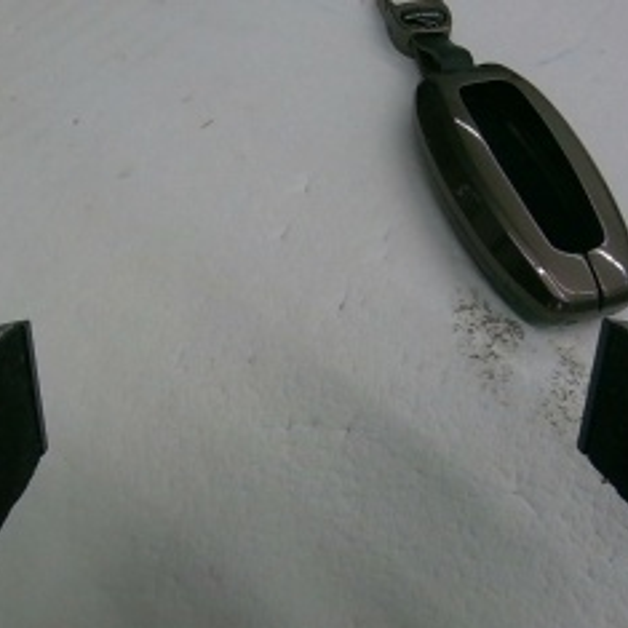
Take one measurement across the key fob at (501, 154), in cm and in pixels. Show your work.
Real size ~ 3.9 cm
Opposite edges: (439, 186), (565, 122)
Size in the image = sqrt((565 - 439)**2 + (186 - 122)**2) = 141 px
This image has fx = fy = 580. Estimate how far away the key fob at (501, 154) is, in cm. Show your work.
Distance = focal length * real size / size in the image = 580 * 3.9 / 141 = 16.0 cm
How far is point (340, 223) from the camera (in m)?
0.165
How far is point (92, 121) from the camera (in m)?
0.192
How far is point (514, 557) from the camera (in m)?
0.117
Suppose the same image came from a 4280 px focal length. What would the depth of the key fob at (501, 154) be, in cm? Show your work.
Distance = focal length * real size / size in the image = 4280 * 3.9 / 141 = 118.4 cm
